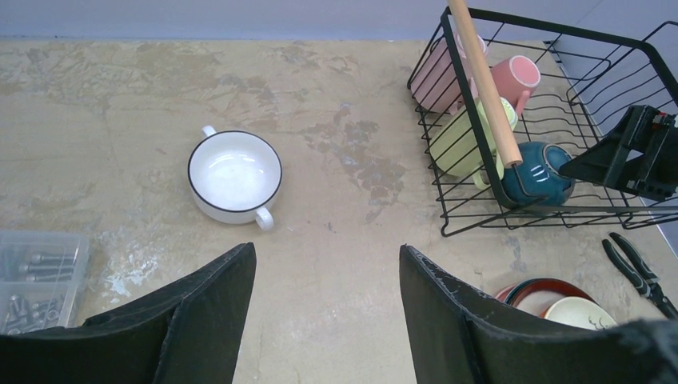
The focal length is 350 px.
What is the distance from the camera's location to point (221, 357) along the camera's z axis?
10.5 cm

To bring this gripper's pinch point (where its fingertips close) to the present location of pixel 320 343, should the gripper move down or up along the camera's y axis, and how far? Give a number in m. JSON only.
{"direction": "down", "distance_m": 0.152}

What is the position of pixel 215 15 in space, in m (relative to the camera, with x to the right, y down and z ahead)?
(-0.194, -0.269, 0.519)

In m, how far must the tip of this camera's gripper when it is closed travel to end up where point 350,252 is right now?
0.317

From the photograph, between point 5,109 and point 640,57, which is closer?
point 5,109

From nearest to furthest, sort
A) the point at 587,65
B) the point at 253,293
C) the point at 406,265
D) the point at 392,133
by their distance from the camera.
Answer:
the point at 406,265, the point at 253,293, the point at 392,133, the point at 587,65

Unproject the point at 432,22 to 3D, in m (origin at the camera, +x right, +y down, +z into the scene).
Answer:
(0.169, -0.327, 0.654)

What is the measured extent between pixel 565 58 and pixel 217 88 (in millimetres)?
758

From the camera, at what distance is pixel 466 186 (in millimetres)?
557

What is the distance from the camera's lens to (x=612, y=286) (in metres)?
0.562

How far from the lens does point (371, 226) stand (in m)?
0.484

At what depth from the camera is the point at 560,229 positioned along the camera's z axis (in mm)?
579

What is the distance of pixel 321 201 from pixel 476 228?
0.248 metres

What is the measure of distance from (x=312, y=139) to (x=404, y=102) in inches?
7.45

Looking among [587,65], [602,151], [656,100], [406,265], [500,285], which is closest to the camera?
[406,265]

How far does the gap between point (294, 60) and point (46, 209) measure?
1.284 ft

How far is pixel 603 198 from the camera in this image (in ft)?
2.081

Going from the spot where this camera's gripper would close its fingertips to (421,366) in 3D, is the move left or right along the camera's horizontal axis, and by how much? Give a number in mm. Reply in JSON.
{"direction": "right", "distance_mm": 31}

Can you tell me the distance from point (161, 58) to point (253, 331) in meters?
0.403

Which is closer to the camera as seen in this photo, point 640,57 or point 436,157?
point 436,157

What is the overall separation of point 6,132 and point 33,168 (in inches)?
2.28

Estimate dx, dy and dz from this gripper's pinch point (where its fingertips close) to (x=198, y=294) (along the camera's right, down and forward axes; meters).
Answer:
(-0.031, 0.002, -0.058)

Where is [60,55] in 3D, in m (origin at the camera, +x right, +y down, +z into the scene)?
(-0.380, -0.185, 0.458)

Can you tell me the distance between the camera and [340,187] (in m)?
0.495

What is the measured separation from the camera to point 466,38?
1.297 ft

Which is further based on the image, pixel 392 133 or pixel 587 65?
pixel 587 65

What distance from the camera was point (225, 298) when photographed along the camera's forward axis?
10.8 centimetres
